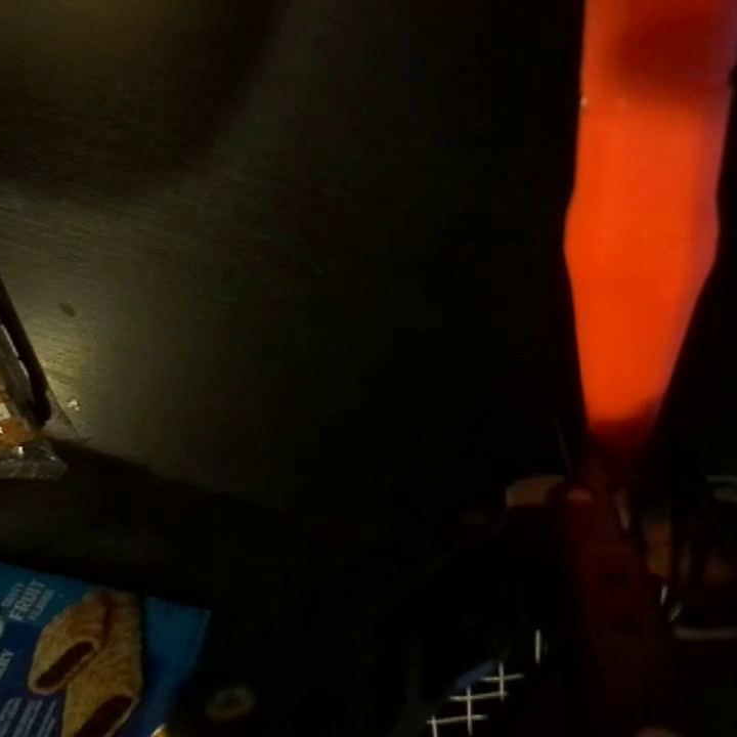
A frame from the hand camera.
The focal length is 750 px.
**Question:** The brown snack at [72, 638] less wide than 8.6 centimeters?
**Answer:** yes

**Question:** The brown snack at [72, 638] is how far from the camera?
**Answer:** 50 centimeters

